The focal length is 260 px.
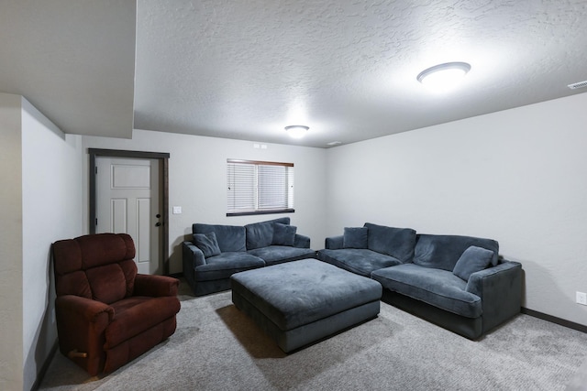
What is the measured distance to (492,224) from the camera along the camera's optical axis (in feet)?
11.4

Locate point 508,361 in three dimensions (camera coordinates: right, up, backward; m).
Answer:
(1.86, -1.44, -2.28)

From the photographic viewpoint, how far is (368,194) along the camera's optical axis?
5.23 metres

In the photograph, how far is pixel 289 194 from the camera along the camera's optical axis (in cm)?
585

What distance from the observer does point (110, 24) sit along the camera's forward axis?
1.06 metres

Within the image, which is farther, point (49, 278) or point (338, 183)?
point (338, 183)

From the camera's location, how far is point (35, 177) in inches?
81.0

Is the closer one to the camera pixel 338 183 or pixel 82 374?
pixel 82 374

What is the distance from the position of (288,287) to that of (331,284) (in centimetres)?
48

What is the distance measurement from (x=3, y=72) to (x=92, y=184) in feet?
8.77

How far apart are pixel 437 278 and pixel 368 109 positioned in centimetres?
217

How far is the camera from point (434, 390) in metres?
1.94

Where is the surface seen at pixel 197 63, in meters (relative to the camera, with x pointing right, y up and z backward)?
(-0.75, 1.03, -2.06)

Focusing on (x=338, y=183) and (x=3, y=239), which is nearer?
(x=3, y=239)

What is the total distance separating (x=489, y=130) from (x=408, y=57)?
2.28 m

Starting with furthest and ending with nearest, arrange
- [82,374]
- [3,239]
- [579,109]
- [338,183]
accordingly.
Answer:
[338,183] > [579,109] > [82,374] > [3,239]

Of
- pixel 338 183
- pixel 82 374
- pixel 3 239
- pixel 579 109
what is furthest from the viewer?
pixel 338 183

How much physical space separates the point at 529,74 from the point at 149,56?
3103 millimetres

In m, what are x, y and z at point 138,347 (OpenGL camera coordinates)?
(-1.34, -1.32, -2.29)

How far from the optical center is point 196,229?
176 inches

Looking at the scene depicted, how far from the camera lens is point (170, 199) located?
4.42m

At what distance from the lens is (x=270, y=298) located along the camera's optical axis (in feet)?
8.59

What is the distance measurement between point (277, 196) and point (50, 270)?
388cm
